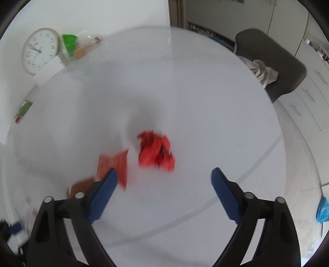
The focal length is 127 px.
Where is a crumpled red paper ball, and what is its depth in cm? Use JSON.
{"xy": [156, 152], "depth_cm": 15.5}
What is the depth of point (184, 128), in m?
0.21
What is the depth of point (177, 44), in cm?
34.8
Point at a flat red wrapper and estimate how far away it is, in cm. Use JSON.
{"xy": [113, 164], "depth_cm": 16.4}
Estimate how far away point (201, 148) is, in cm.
19.3
